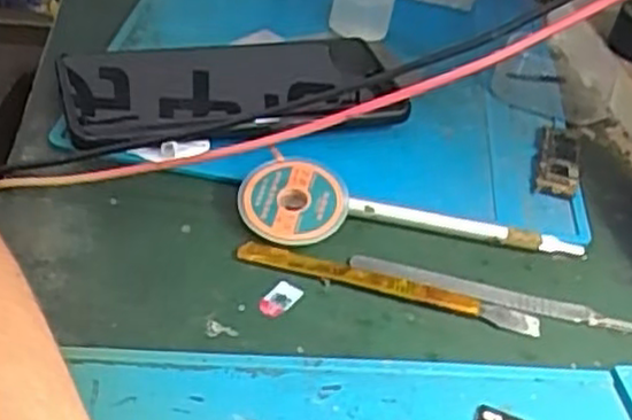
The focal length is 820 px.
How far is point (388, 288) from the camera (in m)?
0.321
